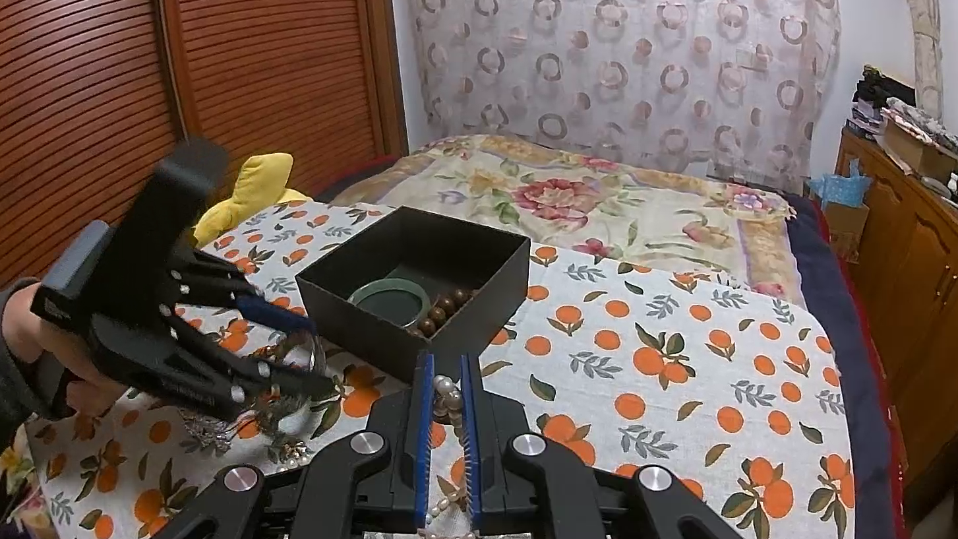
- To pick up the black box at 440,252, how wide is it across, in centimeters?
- 15.8 centimeters.
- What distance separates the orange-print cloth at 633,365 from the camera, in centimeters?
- 26.0 centimeters.
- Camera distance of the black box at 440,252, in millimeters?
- 357 millimeters.
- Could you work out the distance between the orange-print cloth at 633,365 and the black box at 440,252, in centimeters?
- 18.8 centimeters.
